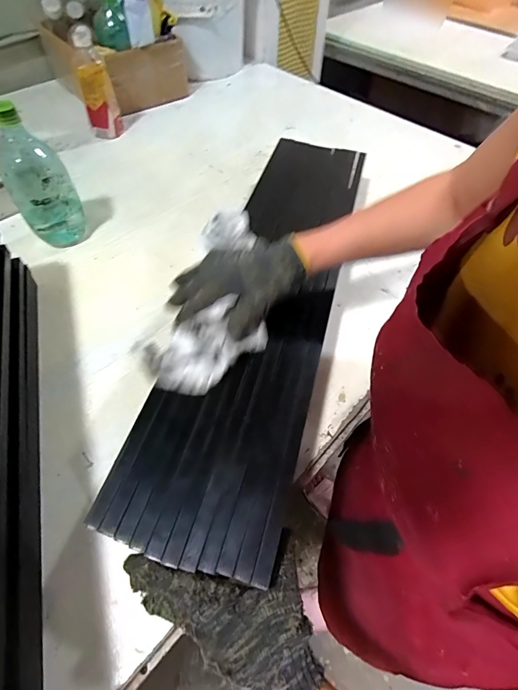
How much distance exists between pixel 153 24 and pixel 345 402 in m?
0.995

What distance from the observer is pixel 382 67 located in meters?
1.489

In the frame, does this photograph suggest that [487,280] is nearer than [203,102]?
Yes

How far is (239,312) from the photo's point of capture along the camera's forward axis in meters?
0.394

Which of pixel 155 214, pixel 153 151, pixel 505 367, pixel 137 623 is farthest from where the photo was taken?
pixel 153 151

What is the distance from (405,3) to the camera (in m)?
1.570

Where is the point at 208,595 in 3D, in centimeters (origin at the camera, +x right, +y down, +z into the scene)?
(-4.2, 20.7, 29.6)

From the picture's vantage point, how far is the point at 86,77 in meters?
0.730

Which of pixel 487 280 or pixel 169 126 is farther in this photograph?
pixel 169 126

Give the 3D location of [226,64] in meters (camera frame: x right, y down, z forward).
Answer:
(-0.097, -0.828, 1.053)

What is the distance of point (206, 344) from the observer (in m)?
0.407

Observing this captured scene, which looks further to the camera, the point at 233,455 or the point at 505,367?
the point at 233,455

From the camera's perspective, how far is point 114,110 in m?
0.817

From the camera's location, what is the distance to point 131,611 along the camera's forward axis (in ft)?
1.113

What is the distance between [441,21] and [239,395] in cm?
206.5

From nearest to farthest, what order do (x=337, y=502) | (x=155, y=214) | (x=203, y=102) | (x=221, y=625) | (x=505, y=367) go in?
(x=505, y=367), (x=221, y=625), (x=337, y=502), (x=155, y=214), (x=203, y=102)

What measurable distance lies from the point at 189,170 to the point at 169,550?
0.736 metres

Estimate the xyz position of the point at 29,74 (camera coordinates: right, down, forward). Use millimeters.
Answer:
(-674, -795, 1049)

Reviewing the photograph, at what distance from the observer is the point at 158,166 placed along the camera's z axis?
2.570 feet

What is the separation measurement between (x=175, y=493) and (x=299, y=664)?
0.546 feet

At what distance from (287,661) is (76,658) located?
0.192 meters

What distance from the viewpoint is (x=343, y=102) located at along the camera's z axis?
1027 mm

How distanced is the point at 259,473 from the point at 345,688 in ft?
3.290
